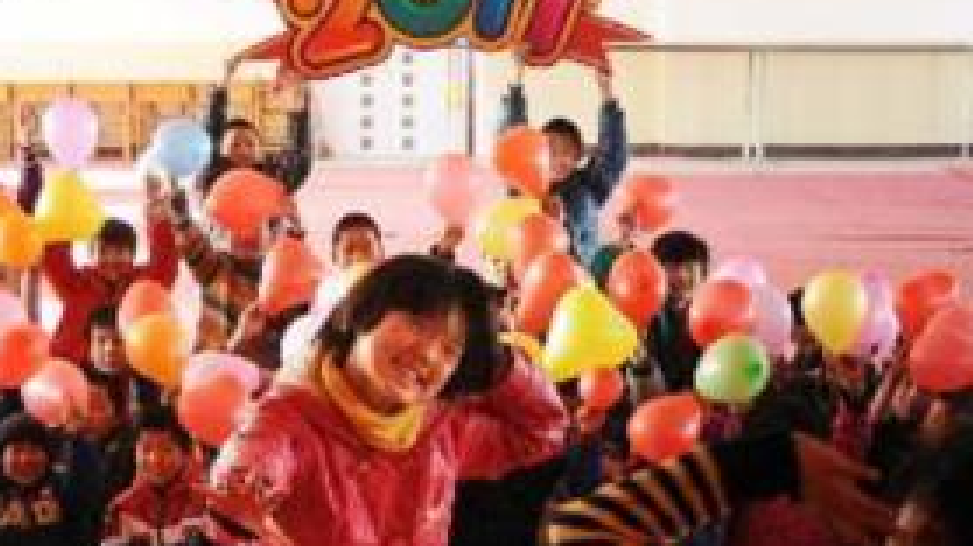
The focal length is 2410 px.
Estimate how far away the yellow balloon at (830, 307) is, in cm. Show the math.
Edges: (835, 268), (835, 356)
Actual size ≈ 21.1 cm
Size in pixels = 356 - 268 = 88 px
Depth = focal length × actual size / size in pixels = 2410 × 21.1 / 88 = 577.9 cm
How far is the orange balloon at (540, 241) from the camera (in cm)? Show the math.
Edges: (526, 218), (526, 270)
Actual size ≈ 13.1 cm
Size in pixels = 270 - 218 = 52 px
Depth = focal length × actual size / size in pixels = 2410 × 13.1 / 52 = 607.1 cm
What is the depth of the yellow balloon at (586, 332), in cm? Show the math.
Edges: (583, 283), (582, 376)
Actual size ≈ 20.4 cm
Size in pixels = √((583 - 582)² + (376 - 283)²) = 93 px
Depth = focal length × actual size / size in pixels = 2410 × 20.4 / 93 = 528.6 cm
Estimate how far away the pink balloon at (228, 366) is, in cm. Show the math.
Edges: (183, 368), (264, 374)
Actual size ≈ 16.7 cm
Size in pixels = √((264 - 183)² + (374 - 368)²) = 81 px
Depth = focal length × actual size / size in pixels = 2410 × 16.7 / 81 = 496.9 cm
